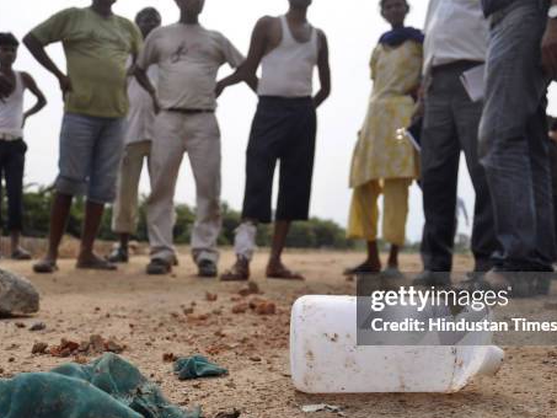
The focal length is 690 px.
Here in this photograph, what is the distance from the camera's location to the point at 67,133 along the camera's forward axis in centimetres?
492

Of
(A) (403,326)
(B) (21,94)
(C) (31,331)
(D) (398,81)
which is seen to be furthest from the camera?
(B) (21,94)

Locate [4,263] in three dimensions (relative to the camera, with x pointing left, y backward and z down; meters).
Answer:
(2.25, -5.70, 0.45)

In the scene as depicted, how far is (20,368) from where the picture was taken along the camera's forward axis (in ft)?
6.25

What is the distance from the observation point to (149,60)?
5157 mm

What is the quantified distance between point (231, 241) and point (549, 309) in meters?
12.8

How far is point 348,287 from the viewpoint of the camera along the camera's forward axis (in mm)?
4275

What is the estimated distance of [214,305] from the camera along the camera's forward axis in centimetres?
328

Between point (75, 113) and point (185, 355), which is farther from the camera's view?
point (75, 113)

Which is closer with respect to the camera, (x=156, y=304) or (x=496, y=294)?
(x=496, y=294)

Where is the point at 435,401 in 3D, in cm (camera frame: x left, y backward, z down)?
(-36, -159, 45)

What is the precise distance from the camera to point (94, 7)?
5.12 metres

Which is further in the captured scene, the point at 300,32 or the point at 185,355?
the point at 300,32

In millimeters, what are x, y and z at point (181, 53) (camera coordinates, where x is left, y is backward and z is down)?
(705, -5052, -1130)

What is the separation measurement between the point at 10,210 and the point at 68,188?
1691 millimetres

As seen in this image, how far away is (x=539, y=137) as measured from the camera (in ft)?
10.5

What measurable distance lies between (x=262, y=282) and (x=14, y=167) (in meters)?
3.21

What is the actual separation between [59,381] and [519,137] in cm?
230

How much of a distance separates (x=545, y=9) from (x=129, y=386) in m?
2.41

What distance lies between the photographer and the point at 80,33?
16.3 ft

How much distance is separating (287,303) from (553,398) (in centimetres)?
192

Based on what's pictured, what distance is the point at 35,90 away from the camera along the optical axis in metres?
7.06

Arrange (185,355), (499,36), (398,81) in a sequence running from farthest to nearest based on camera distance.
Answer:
(398,81)
(499,36)
(185,355)
